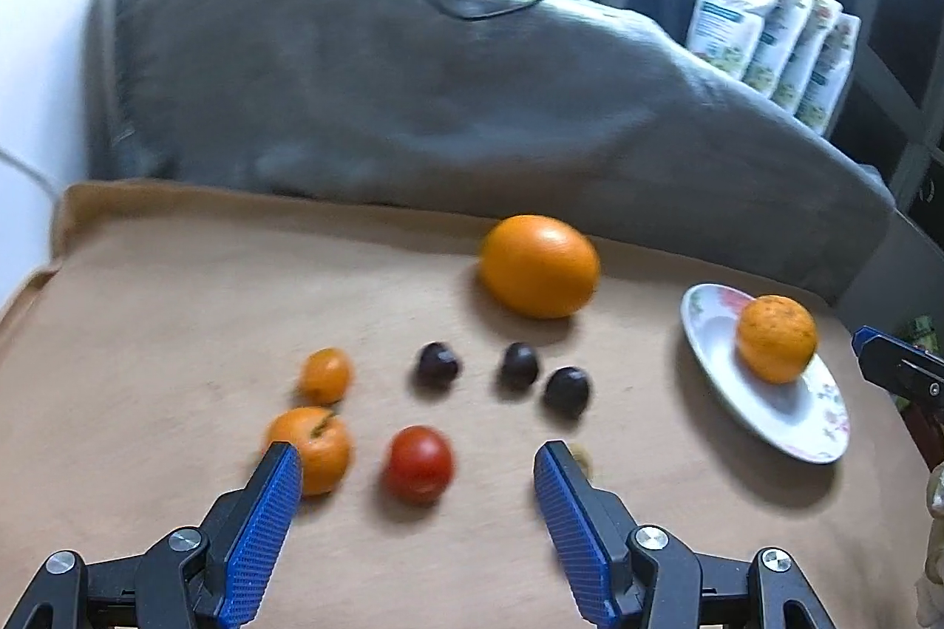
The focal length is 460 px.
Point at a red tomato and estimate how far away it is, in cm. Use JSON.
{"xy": [417, 463], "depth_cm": 18.1}
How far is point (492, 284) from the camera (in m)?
0.28
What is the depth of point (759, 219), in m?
0.34
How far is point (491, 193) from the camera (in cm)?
31.1
